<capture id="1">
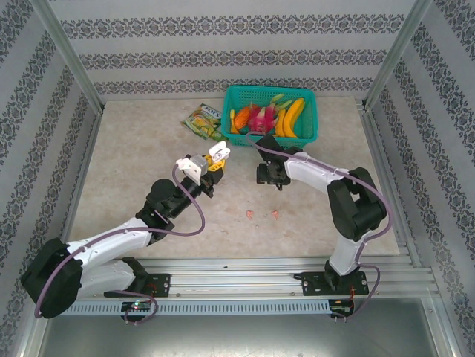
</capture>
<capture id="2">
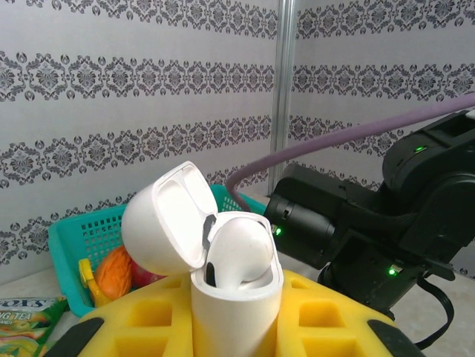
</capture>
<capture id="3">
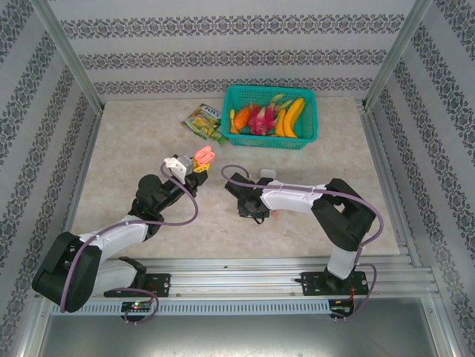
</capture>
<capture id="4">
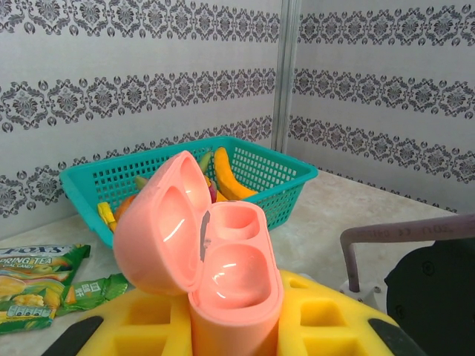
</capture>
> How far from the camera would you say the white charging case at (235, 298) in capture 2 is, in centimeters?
Roughly 5.8 centimetres.
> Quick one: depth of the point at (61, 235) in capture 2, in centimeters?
Roughly 47.5 centimetres.
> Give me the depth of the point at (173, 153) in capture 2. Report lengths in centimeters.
Roughly 66.6 centimetres.
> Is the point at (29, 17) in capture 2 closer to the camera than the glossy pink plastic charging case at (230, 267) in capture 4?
No.
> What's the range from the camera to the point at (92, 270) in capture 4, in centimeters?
Roughly 40.8 centimetres.
